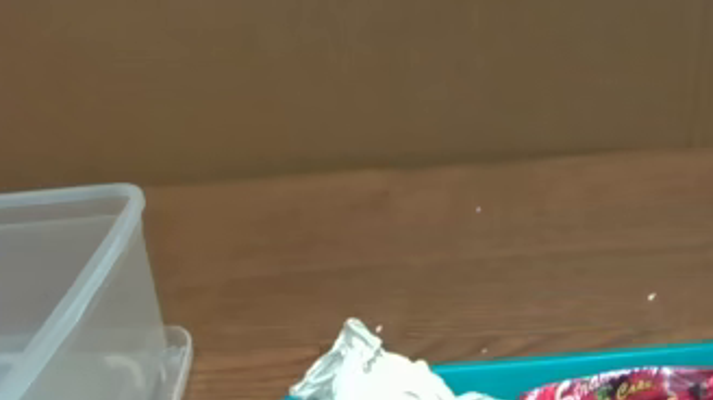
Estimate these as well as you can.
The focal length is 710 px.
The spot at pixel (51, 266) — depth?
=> 0.392 m
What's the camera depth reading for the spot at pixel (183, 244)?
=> 0.543 m
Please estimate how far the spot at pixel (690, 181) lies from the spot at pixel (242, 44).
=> 0.372 m
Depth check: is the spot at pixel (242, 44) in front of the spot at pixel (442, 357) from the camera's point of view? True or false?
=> false
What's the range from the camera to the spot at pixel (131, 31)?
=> 0.604 m
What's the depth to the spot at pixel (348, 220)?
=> 0.541 m
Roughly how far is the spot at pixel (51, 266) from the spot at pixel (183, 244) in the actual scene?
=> 0.155 m
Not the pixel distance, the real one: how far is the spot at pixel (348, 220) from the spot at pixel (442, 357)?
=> 0.184 m
